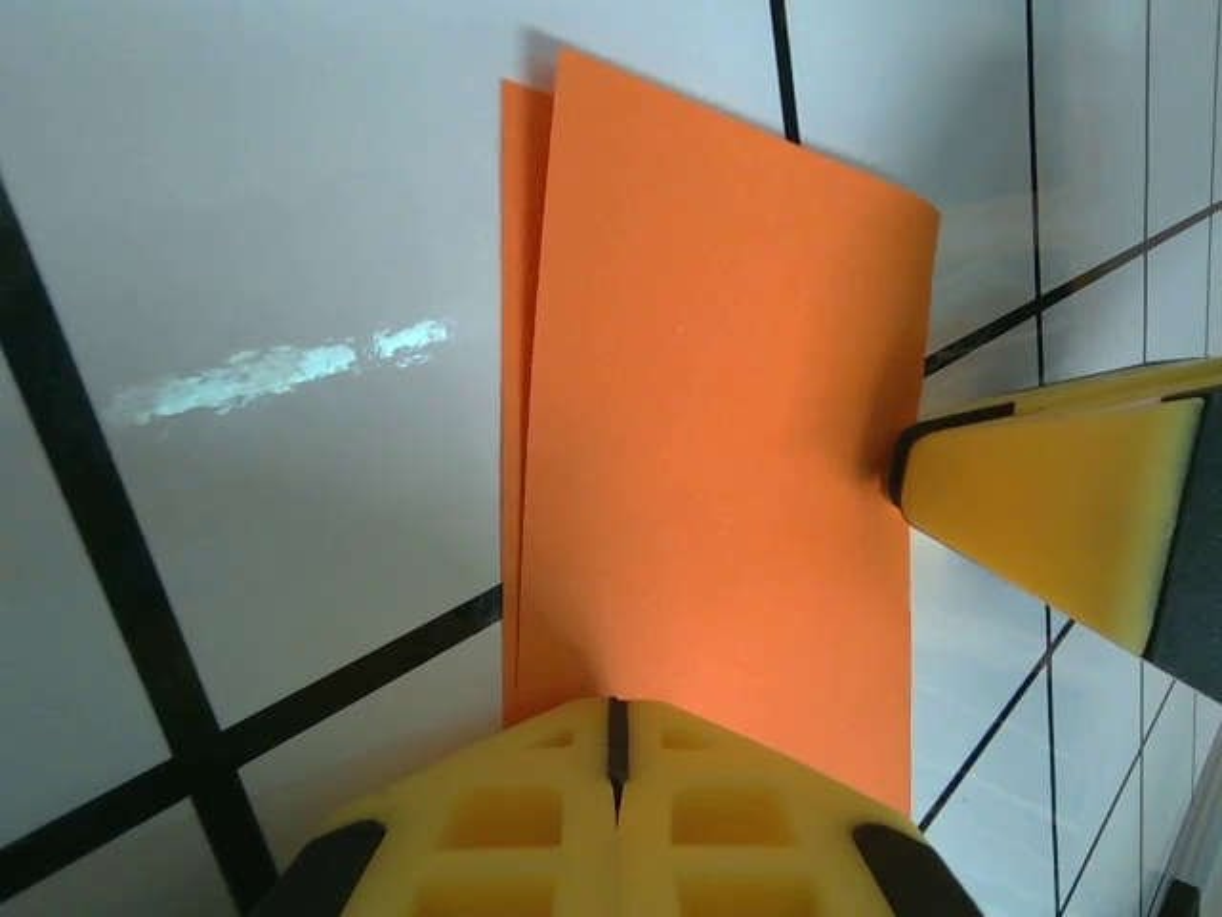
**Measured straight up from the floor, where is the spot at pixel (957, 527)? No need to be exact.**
around 2 centimeters

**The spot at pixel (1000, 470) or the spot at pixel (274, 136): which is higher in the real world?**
the spot at pixel (1000, 470)

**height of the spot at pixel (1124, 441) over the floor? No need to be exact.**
around 4 centimeters

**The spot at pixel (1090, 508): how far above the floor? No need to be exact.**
around 4 centimeters

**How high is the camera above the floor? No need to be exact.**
around 7 centimeters

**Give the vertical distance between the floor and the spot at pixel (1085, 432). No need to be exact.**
around 4 centimeters

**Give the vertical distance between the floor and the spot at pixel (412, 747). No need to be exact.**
around 0 centimeters

